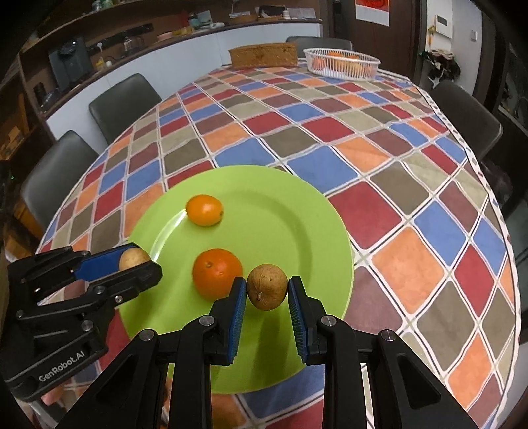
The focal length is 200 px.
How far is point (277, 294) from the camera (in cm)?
11.3
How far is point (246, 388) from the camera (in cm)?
10.5
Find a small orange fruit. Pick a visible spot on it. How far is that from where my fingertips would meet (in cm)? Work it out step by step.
Where the fingertips would meet: at (268, 283), depth: about 12.9 cm
Small orange fruit: at (204, 209), depth: about 18.2 cm
Ahead = object depth - fingertip depth = 18.2 - 12.9 = 5.3 cm
Right of the fingertips: about -5.9 cm
Down from the fingertips: about -5.3 cm
Distance = sqrt(ahead^2 + right^2 + down^2) = sqrt(5.3^2 + (-5.9)^2 + (-5.3)^2) = 9.5 cm
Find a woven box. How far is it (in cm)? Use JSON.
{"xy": [263, 55], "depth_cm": 55.6}
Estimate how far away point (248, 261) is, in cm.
17.4
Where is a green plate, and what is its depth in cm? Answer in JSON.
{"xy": [297, 211], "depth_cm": 18.7}
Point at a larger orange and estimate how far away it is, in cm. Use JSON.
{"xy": [217, 272], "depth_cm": 13.9}
